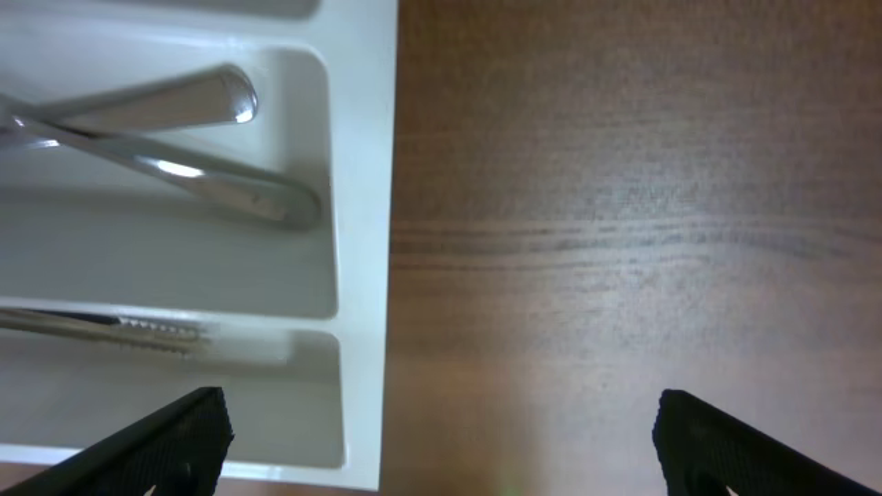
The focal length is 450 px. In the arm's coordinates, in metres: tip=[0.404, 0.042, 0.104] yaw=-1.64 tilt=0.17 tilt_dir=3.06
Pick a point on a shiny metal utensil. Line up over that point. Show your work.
Shiny metal utensil: at (203, 98)
Going straight down, the gripper lands at: (439, 178)
Offset right in the image ≈ -0.087 m
Offset up in the image ≈ 0.034 m
Image right, in the arm's axes = (cos(yaw), sin(yaw)) = (cos(-1.64), sin(-1.64)) = (-0.069, -0.998)
Image up, in the arm's axes = (-sin(yaw), cos(yaw)) = (0.998, -0.069)
Move = offset right × image right + offset up × image up = -0.087 × (-0.069, -0.998) + 0.034 × (0.998, -0.069) = (0.040, 0.084) m
Target = tip + move = (0.404, 0.042) + (0.040, 0.084) = (0.444, 0.126) m
Length of the move = √(0.040² + 0.084²) = 0.093 m
Lined up before the move (within 0.02 m)? 0.093 ≥ 0.02, so no
